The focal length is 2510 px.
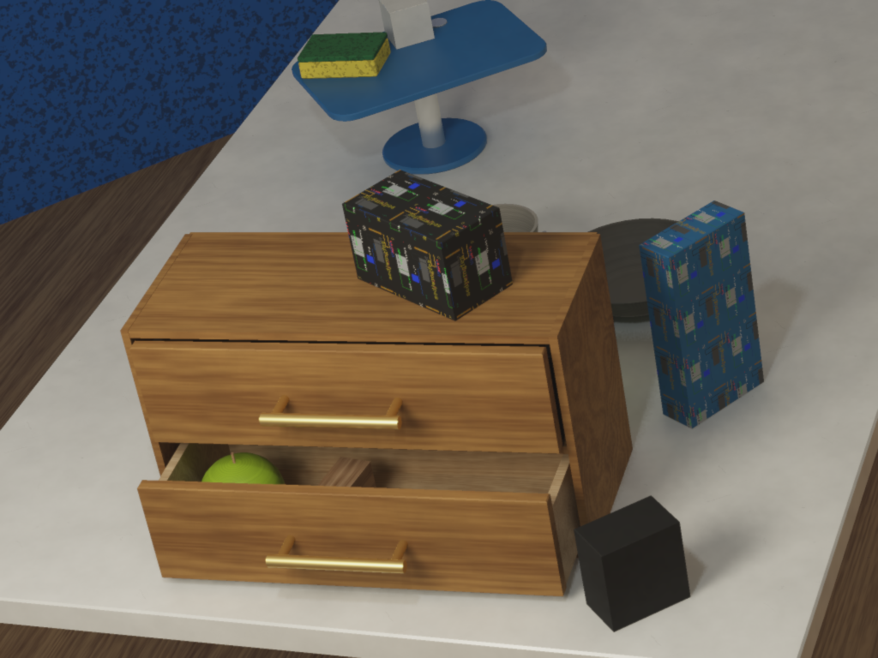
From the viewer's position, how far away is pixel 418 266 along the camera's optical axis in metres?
2.03

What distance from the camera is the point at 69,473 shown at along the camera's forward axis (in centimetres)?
234.4

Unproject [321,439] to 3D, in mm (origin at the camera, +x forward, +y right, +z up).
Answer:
(2098, -98, -92)

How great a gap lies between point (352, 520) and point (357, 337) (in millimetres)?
154

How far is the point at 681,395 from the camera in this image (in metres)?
2.23

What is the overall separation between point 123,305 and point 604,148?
1.784 ft

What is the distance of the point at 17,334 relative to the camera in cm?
443.7

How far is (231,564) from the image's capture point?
213.6 cm

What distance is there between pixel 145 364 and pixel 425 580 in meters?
0.30

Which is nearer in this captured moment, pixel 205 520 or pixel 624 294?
pixel 205 520

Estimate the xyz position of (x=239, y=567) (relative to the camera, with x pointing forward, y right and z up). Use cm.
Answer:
(213.5, -17.0, -20.3)

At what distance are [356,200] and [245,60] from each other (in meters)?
2.88

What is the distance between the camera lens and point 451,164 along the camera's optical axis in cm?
271.7

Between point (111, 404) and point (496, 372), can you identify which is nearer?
point (496, 372)

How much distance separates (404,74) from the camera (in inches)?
105.24

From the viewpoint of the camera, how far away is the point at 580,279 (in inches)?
80.86

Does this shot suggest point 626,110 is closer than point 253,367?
No
